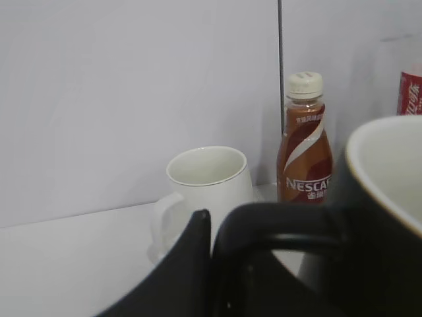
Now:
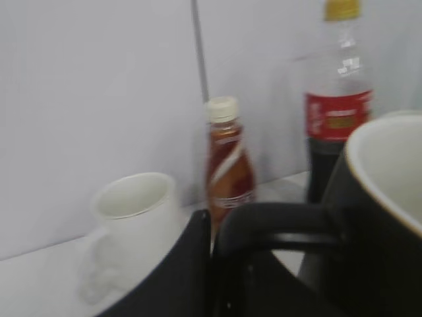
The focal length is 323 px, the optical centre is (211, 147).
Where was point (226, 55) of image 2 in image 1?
[311, 30]
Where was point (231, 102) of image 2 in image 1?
[315, 77]
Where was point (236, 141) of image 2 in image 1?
[317, 121]
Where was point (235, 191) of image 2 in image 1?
[312, 175]
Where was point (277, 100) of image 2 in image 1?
[363, 82]
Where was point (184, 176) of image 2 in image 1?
[253, 154]
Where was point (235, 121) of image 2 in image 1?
[318, 98]
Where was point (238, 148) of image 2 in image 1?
[318, 129]
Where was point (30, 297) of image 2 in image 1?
[102, 251]
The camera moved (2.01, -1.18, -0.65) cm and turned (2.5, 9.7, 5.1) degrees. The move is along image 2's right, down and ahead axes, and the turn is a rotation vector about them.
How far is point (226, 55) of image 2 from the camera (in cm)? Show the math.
Same point in image 1: (311, 30)
Lens distortion: small
With the camera's turn undone = (311, 30) rotated by (-2.5, -9.7, -5.1) degrees = (243, 44)
Shift in x = 243 − 226 = 17 px
Pixels from centre = 243 − 211 = 32 px
Depth = (focal length × move right − pixels from centre × move ahead) / shift = (323 × 2.01 − 32 × (-0.65)) / 17 = (649.23 − (-20.8)) / 17 = 670.03 / 17 = 39.4 cm
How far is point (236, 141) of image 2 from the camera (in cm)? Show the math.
Same point in image 1: (317, 121)
Lens distortion: small
With the camera's turn undone = (317, 121) rotated by (-2.5, -9.7, -5.1) degrees = (257, 129)
Shift in x = 257 − 236 = 21 px
Pixels from centre = 257 − 211 = 46 px
Depth = (focal length × move right − pixels from centre × move ahead) / shift = (323 × 2.01 − 46 × (-0.65)) / 21 = (649.23 − (-29.9)) / 21 = 679.13 / 21 = 32.3 cm
